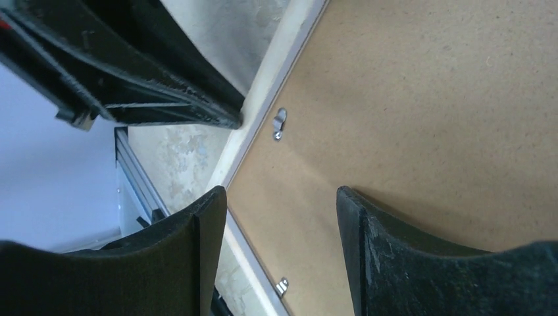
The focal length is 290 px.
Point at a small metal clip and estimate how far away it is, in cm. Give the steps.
Pixel: (279, 118)
Endpoints: (274, 140), (282, 108)
Apparent span = √((282 - 274)² + (140 - 108)²) = 33 px
Actual span ≈ 2.2 cm
Depth = focal length × actual span / apparent span = 290 × 2.2 / 33 = 19.3 cm
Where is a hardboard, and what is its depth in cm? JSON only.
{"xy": [417, 97], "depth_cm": 11.8}
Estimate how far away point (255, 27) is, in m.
0.20
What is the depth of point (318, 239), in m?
0.18
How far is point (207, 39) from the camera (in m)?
0.24
